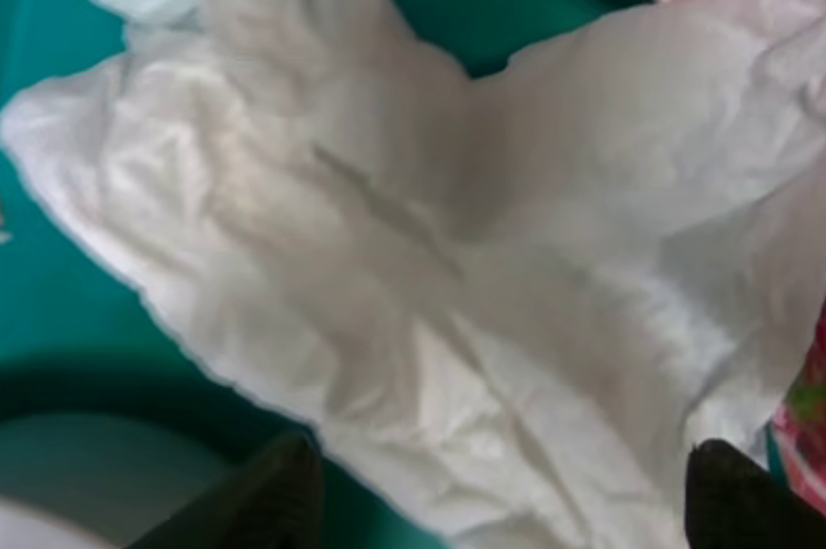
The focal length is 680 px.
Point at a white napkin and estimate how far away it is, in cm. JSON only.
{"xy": [493, 269], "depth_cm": 11.0}
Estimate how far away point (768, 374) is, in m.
0.107
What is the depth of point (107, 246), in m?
0.104
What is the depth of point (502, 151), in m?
0.107
